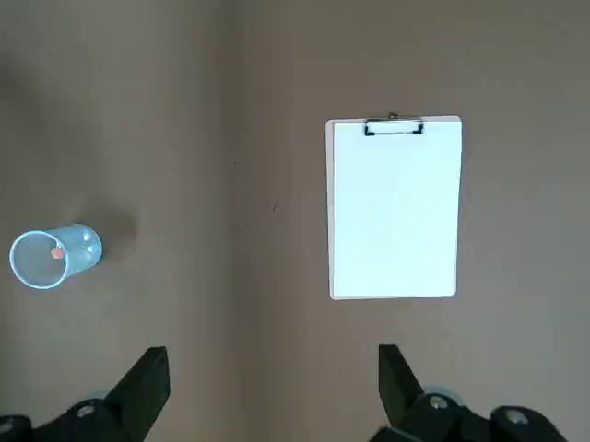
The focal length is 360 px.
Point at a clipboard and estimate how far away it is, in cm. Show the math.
Location: (394, 165)
Edge pixels: (393, 114), (397, 296)
Size in the image = √((397 − 393)² + (296 − 114)²) = 182 px
Actual size ≈ 31.3 cm
Depth = focal length × actual size / size in the image = 360 × 31.3 / 182 = 61.9 cm
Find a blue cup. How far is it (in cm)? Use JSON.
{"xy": [46, 257], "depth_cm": 57.7}
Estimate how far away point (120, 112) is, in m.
0.590
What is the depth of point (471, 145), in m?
0.590
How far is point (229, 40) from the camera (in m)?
0.572
